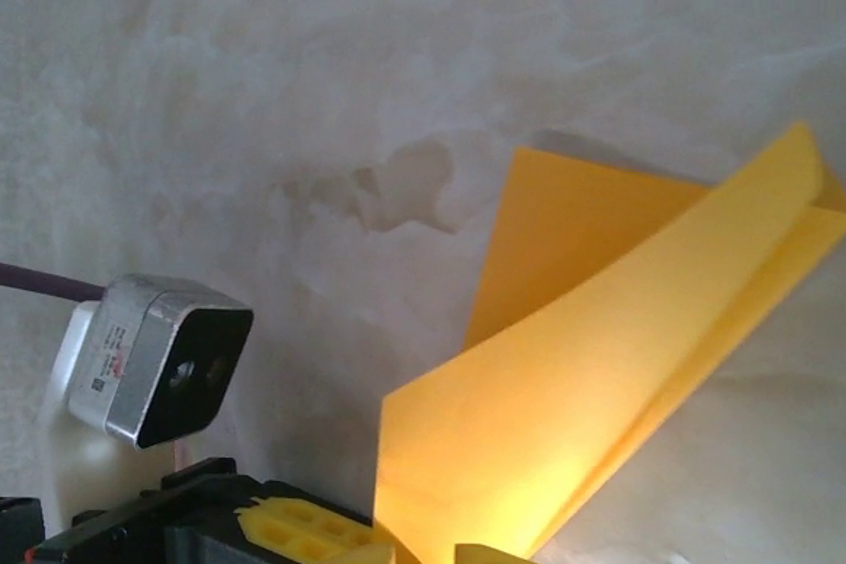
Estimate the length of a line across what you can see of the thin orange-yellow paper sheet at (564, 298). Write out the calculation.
Actual span ≈ 6.4 cm
Edges: (495, 231), (675, 406)
Span in pixels = √((675 − 495)² + (406 − 231)²) = 251 px
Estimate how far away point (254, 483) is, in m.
0.190
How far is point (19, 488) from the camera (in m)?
0.417
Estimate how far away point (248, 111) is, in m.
0.221
